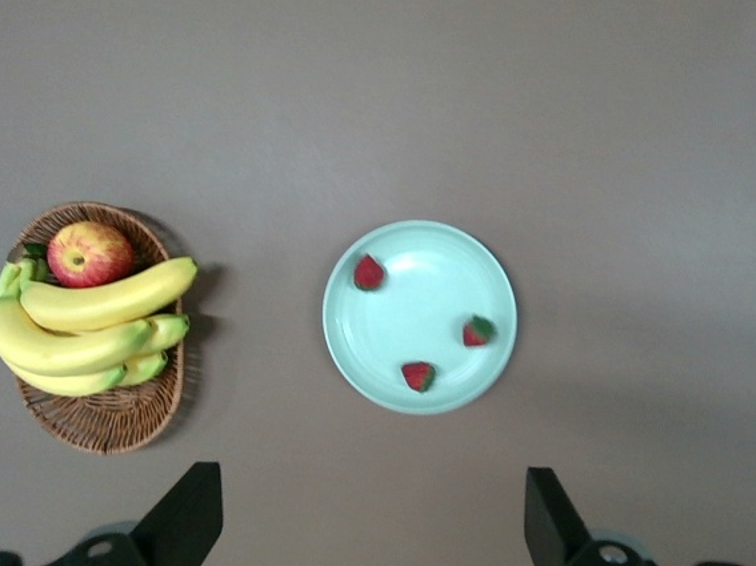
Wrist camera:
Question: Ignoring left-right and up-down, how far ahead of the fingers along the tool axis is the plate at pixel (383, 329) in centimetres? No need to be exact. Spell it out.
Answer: Thirty-nine centimetres

